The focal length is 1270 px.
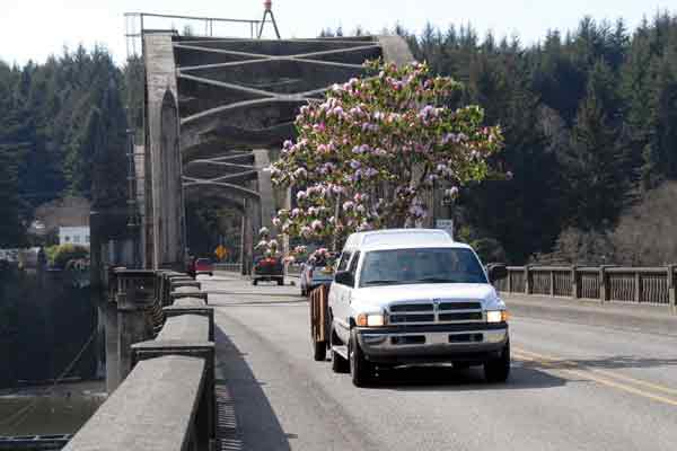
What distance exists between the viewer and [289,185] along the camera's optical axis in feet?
81.5

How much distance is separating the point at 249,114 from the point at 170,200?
7.84 m

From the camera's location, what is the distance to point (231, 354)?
69.6ft

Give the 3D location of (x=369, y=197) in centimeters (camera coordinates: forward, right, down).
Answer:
(2364, 58, -52)

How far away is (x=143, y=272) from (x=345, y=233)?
49.5 ft

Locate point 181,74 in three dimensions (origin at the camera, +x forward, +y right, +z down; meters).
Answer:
(50.00, -6.20, -5.94)

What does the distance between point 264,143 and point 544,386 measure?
41.8 metres

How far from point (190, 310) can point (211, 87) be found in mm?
35854

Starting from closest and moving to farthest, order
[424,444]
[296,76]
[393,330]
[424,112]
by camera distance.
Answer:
[424,444], [393,330], [424,112], [296,76]

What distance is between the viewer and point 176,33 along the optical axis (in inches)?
1980

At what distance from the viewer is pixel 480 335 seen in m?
14.9

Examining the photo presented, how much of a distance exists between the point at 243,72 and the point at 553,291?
20.0 m

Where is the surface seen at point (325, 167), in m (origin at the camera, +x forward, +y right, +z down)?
(23.14, -0.24, -1.06)

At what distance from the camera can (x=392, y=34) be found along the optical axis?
4981 centimetres

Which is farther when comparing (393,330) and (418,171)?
(418,171)

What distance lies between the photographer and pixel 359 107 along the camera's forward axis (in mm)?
22469

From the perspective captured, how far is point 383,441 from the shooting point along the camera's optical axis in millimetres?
10500

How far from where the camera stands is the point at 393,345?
14.8 metres

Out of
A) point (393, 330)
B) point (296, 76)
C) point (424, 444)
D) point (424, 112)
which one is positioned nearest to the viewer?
point (424, 444)

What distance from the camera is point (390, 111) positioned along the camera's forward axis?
23.2 m

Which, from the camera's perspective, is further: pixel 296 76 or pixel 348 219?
pixel 296 76

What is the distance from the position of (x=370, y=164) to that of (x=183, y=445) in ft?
59.6

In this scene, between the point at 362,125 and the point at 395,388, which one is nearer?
the point at 395,388
